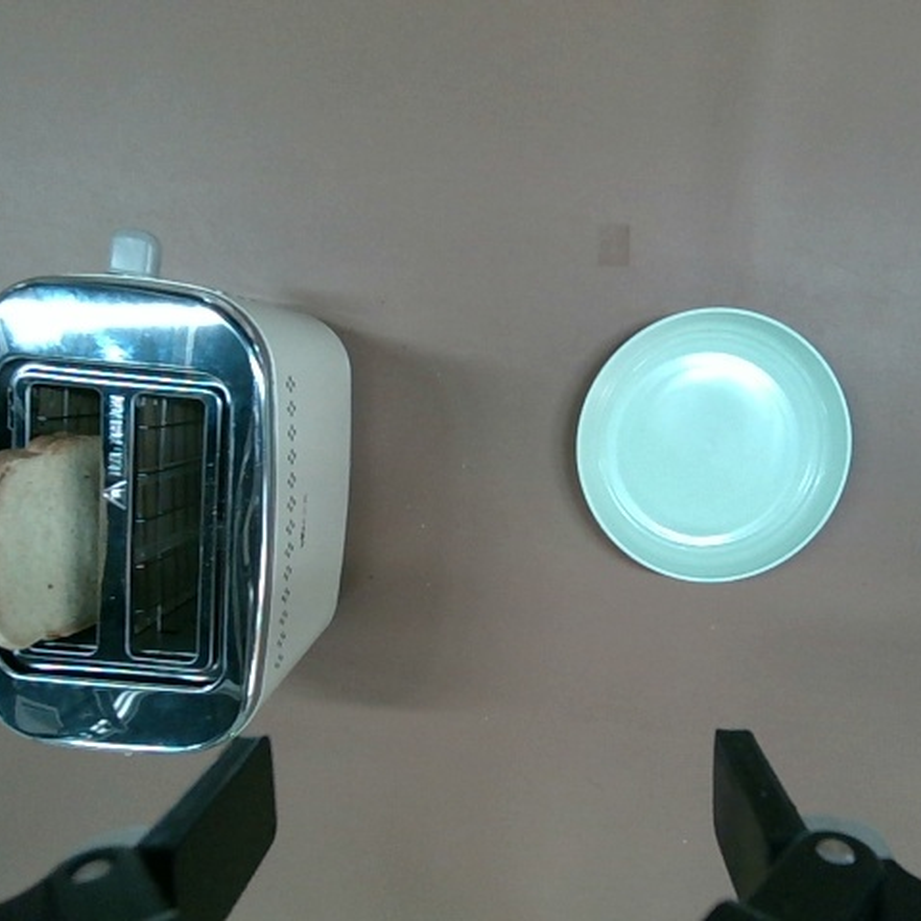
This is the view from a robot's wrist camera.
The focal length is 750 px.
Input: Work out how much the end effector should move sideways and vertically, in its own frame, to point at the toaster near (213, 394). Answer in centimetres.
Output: 15.5 centimetres to the left and 8.1 centimetres up
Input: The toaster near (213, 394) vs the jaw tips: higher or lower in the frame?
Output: higher
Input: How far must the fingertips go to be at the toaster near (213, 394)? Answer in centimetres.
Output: 27.5 centimetres
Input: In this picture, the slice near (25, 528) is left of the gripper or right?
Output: left
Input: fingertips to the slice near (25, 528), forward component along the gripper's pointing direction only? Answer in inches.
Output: 7.5 inches
